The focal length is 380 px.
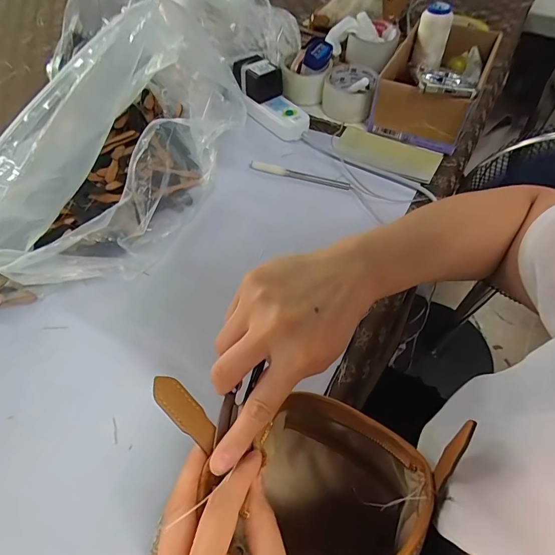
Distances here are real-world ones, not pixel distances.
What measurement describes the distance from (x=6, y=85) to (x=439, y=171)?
78.6cm

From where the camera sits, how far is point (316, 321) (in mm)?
235

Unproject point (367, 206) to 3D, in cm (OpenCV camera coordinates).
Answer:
(12.4, -9.8, 51.9)

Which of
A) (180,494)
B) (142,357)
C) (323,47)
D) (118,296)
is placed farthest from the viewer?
(323,47)

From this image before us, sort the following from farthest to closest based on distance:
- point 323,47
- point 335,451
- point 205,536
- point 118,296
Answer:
1. point 323,47
2. point 118,296
3. point 335,451
4. point 205,536

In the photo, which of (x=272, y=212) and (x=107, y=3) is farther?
(x=107, y=3)

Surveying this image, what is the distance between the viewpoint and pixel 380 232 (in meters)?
0.305

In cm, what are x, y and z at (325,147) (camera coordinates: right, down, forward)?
(7.4, -20.0, 58.5)

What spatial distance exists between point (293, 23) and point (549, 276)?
67.0cm

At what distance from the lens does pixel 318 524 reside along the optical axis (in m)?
0.318

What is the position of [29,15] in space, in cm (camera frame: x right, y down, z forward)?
(-56.7, -59.9, 86.7)

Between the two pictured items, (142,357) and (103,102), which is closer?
(103,102)

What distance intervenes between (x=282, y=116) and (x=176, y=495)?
521mm

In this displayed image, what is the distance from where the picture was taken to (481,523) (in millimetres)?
198

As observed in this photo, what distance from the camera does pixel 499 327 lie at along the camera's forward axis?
1.143 m

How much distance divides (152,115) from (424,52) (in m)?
0.448

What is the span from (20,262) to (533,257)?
42.8 cm

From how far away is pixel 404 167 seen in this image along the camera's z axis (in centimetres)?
54.6

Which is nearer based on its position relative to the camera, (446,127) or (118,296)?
(118,296)

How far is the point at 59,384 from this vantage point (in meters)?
0.392

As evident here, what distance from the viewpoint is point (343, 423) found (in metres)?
0.310

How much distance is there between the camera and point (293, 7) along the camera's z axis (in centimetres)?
91.2

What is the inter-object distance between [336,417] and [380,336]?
0.471 ft
